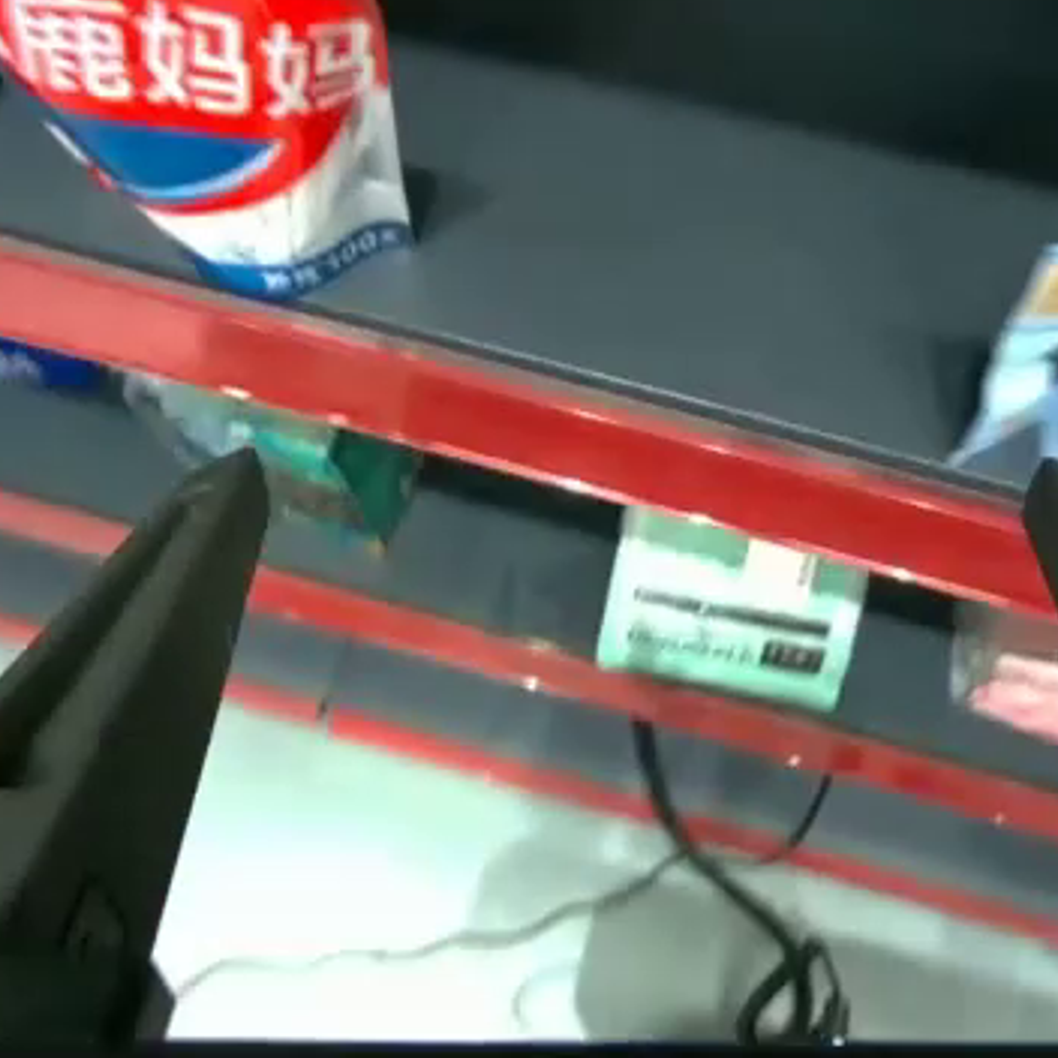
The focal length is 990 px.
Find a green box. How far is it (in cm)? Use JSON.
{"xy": [731, 605], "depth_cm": 68.9}
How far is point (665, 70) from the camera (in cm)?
40.9
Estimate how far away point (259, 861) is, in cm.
116.6
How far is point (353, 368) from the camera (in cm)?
36.6
